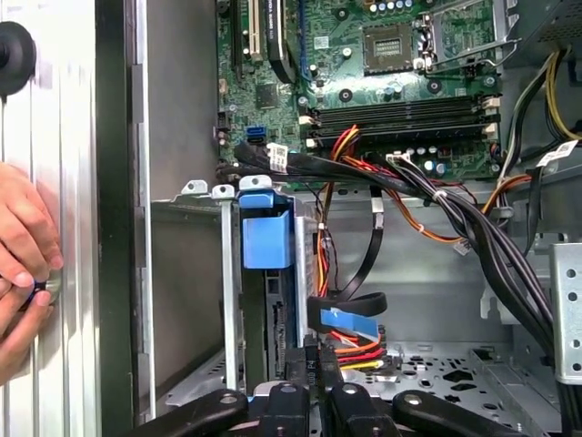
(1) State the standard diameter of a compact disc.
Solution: A standard compact disc is 120 millimetres in diameter.
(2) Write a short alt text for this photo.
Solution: Open computer case with motherboard and cables
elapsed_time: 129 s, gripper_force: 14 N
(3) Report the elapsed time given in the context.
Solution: 129 s
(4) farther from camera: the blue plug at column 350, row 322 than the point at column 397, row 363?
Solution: No
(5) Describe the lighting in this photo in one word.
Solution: Bright
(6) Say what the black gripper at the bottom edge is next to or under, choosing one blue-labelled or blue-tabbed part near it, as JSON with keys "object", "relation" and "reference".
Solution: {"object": "black gripper", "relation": "under", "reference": "blue tab by the cables"}
